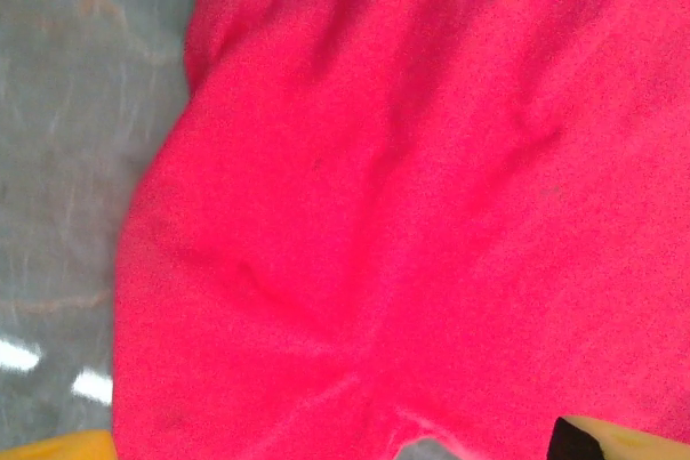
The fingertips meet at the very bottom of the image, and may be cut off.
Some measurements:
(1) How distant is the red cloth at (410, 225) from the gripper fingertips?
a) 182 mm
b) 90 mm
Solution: a
